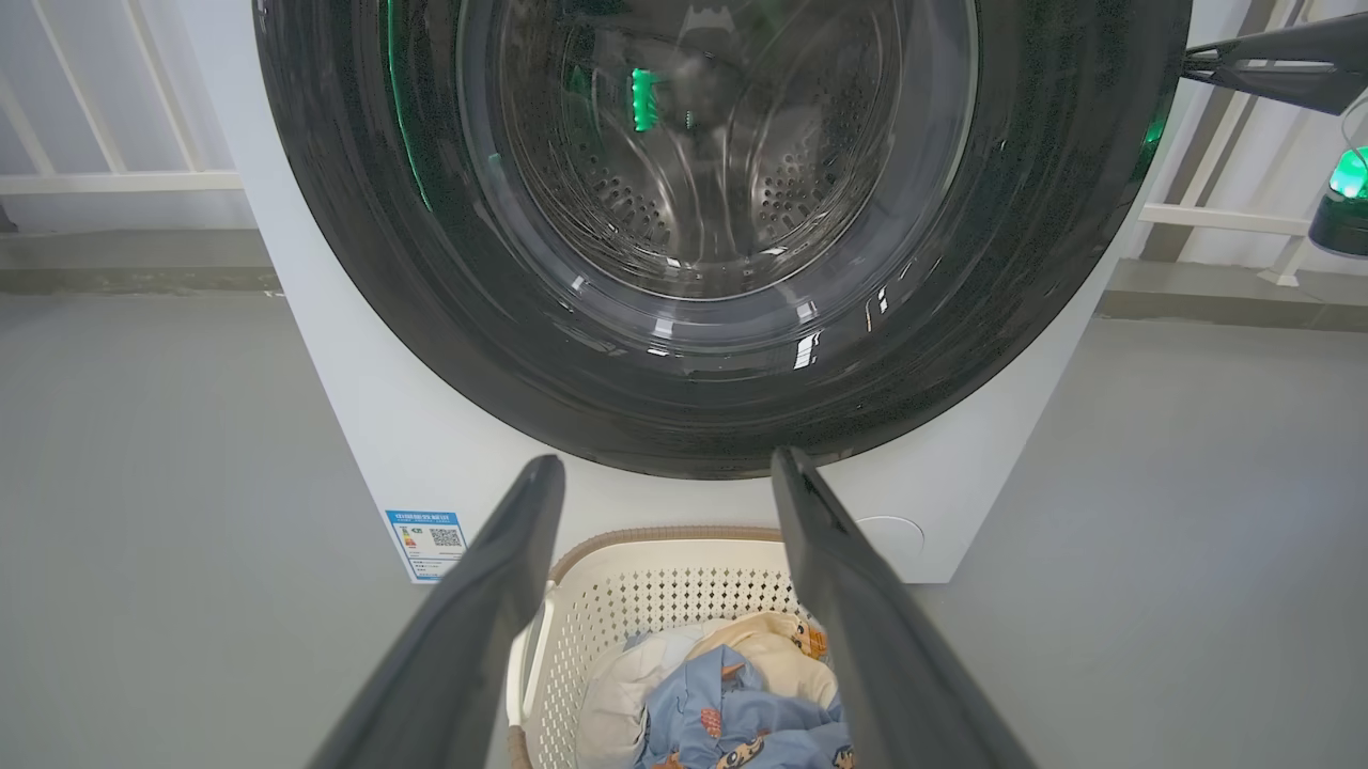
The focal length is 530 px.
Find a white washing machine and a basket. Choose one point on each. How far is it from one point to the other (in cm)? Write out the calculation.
White washing machine: pixel (677, 236), depth: about 39.1 cm
Basket: pixel (648, 578), depth: about 49.1 cm
Offset in the image plane: about 29.1 cm
Depth offset = 49.1 - 39.1 = 10.0 cm
Straight-line distance = sqrt(offset in the image plane^2 + depth offset^2) = sqrt(29.1^2 + 10.0^2) = 30.8 cm
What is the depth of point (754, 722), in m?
0.400
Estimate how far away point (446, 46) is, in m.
0.282
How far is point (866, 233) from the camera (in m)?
0.369
